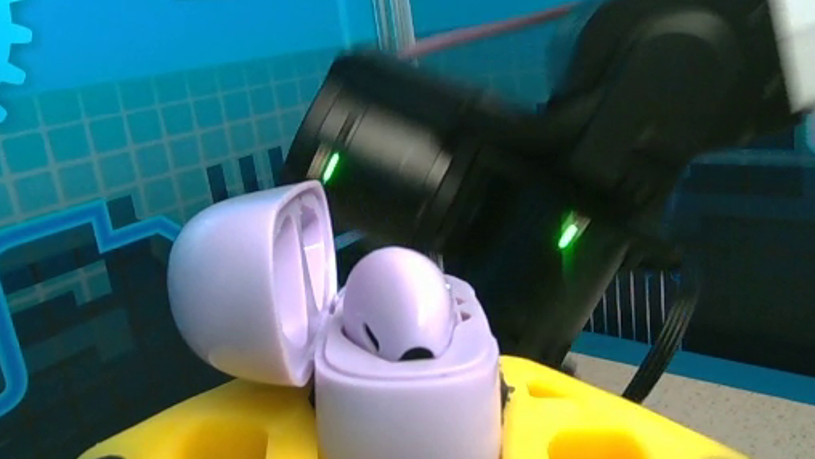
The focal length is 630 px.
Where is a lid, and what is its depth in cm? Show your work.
Position in the image: (252, 262)
Endpoints: (252, 193), (252, 379)
Size in the image = 379 - 193 = 186 px
Real size ≈ 2.1 cm
Distance from the camera = focal length × real size / size in the image = 630 × 2.1 / 186 = 7.1 cm
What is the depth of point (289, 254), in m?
0.07
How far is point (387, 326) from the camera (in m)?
0.07
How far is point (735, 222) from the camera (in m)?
0.68
